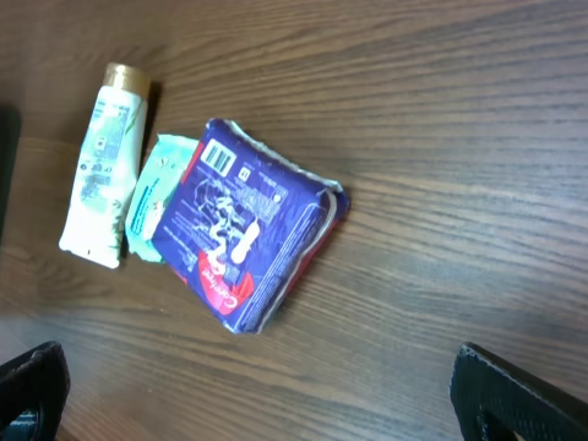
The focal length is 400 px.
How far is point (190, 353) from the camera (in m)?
0.381
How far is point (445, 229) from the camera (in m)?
0.269
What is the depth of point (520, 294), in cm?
24.2
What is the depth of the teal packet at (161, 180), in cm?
40.3
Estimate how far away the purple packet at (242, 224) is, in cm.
30.6
